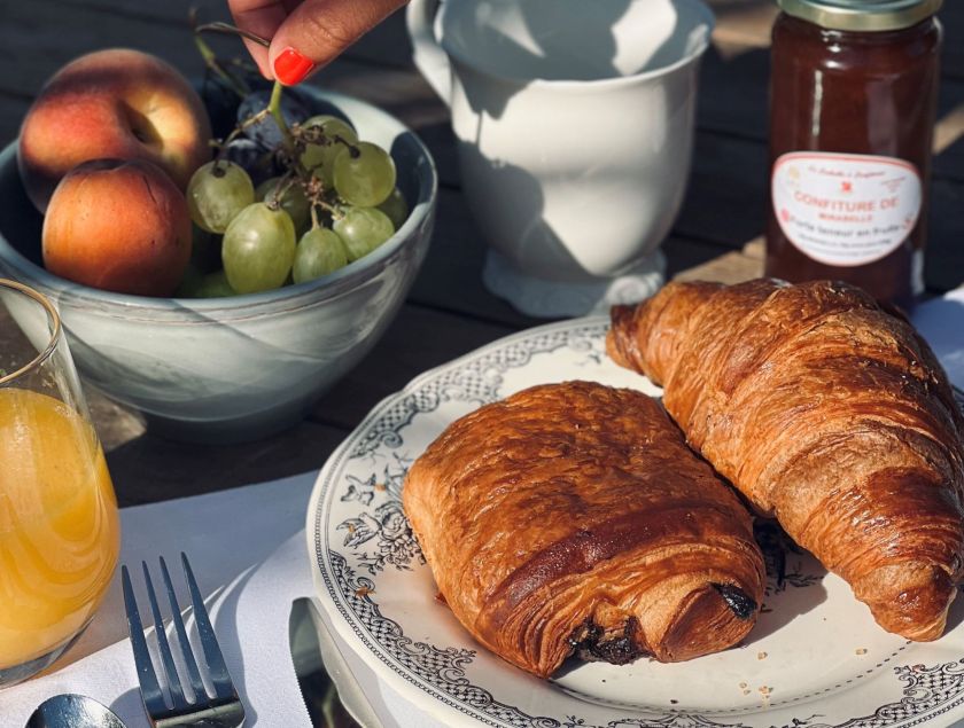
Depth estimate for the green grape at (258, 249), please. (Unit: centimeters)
66.9 centimeters.
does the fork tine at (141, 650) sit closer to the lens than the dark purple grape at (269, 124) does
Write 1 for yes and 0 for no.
1
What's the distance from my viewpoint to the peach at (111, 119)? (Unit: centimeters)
70.5 centimeters.
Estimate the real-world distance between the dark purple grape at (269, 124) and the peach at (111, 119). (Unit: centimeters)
5.5 centimeters.
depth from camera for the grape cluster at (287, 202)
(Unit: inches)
27.5 inches.
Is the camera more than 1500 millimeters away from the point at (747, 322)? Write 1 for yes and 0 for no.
0
